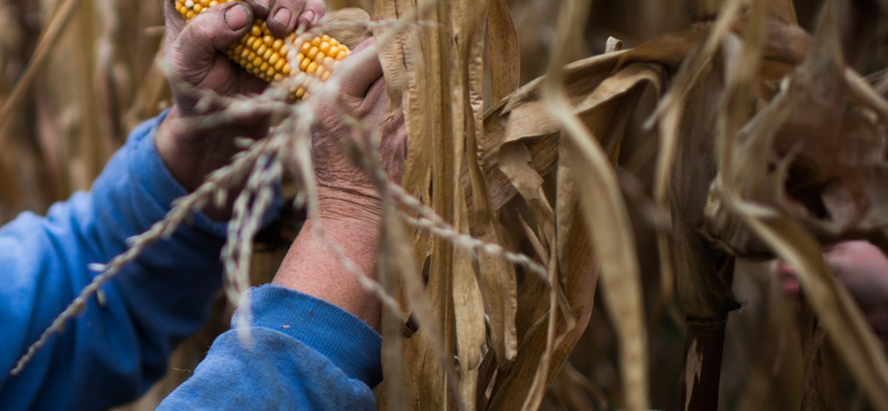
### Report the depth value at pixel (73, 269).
Estimated at 89 centimetres.

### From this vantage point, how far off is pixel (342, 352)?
Somewhere near 65 centimetres.

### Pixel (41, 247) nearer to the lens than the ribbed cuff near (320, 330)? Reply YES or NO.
NO

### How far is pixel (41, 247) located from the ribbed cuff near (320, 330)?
Around 34 centimetres, point to point.

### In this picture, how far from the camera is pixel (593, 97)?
Somewhere near 59 centimetres.

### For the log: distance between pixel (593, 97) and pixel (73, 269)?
The distance is about 50 centimetres.

